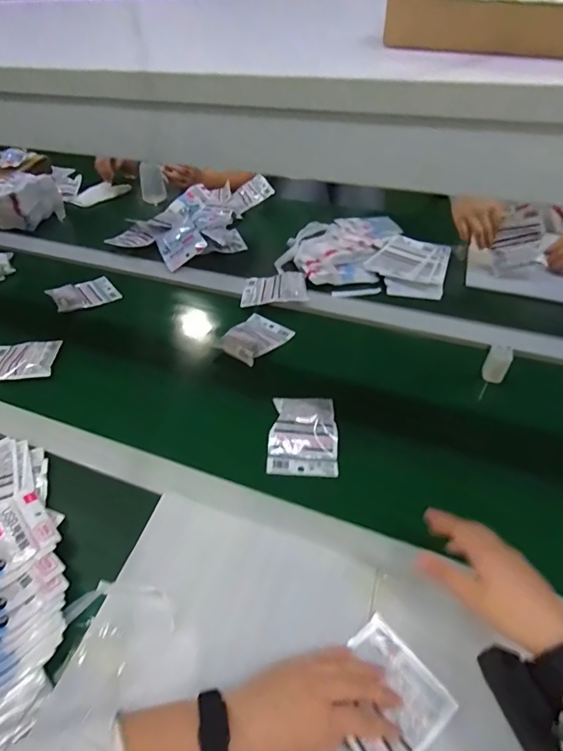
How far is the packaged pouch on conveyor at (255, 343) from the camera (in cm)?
80.0
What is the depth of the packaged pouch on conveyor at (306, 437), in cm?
64.3
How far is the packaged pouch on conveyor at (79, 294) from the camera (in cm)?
92.3
